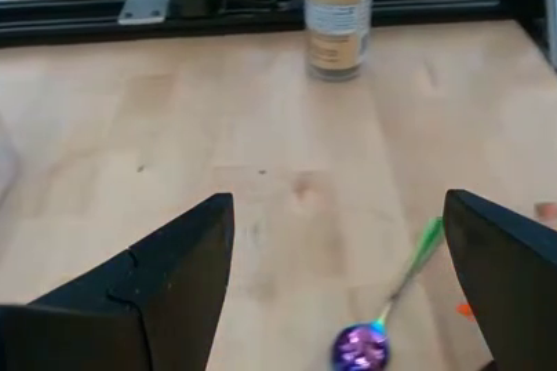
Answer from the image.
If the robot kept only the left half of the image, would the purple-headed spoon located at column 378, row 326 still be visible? no
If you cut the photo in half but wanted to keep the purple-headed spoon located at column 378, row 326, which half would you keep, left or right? right
